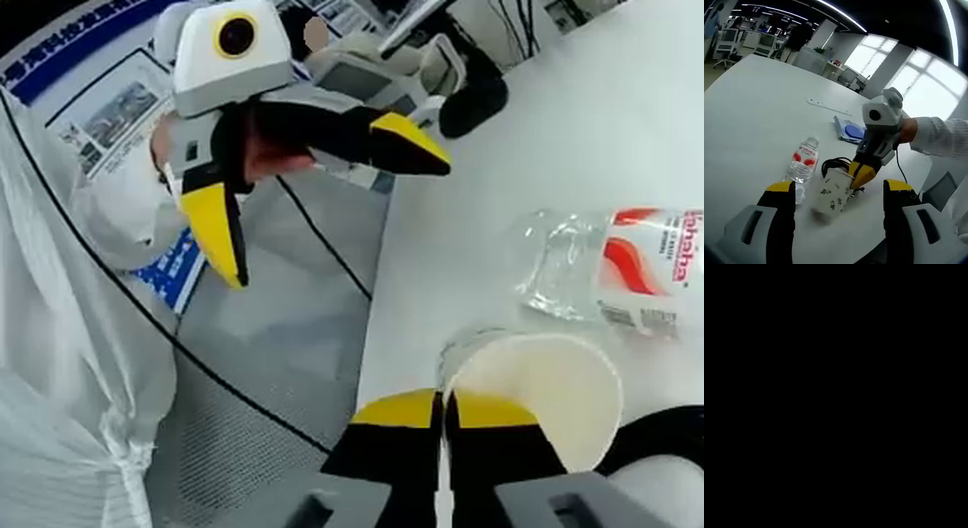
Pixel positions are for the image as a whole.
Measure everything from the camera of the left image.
the point at (574, 68) z distance from camera	27 centimetres
the point at (386, 269) z distance from camera	36 centimetres
the point at (393, 251) z distance from camera	37 centimetres
the point at (349, 17) z distance from camera	332 centimetres
the point at (484, 162) z distance from camera	32 centimetres
the point at (279, 433) z distance from camera	29 centimetres
the point at (635, 273) distance from lens	10 centimetres
true distance the point at (484, 162) to the point at (393, 251)	13 centimetres
